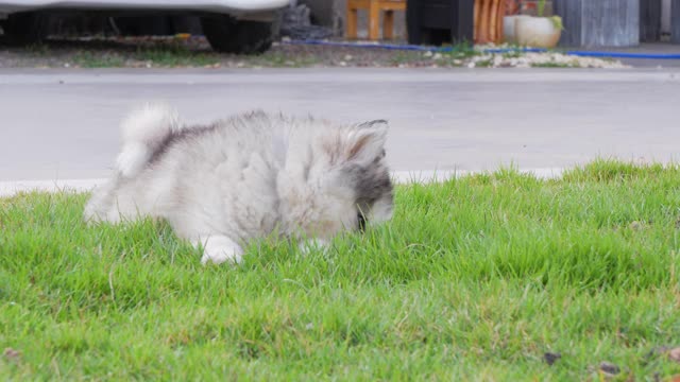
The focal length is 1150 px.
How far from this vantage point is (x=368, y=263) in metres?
3.27

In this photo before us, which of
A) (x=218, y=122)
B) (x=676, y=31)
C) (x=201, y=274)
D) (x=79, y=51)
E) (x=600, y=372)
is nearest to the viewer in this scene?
(x=600, y=372)

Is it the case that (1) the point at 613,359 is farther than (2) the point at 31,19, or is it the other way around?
(2) the point at 31,19

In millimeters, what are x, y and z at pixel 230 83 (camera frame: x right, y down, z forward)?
(-914, -896, 9570)

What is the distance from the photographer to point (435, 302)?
292 centimetres

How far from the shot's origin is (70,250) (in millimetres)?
3285

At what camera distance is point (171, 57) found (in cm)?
1170

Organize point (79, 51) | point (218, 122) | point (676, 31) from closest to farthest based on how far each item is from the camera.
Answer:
1. point (218, 122)
2. point (79, 51)
3. point (676, 31)

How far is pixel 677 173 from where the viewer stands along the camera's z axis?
4809 millimetres

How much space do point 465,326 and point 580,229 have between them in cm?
91

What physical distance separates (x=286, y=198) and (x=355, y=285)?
0.39 metres

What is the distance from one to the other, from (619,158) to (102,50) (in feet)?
27.4

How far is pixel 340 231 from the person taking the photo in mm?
3443

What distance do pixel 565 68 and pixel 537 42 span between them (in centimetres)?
340

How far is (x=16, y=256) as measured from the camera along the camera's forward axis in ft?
10.8

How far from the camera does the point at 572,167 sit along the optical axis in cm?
534

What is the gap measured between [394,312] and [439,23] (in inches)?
446

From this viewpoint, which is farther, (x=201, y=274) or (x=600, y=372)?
(x=201, y=274)

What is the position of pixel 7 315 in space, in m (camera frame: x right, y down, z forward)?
(-0.80, 0.30, 2.78)

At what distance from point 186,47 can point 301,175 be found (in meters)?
10.6

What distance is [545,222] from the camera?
3.86 m

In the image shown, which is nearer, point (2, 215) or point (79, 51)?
point (2, 215)

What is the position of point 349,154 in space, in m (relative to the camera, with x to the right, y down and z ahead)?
(0.03, -0.11, 3.44)
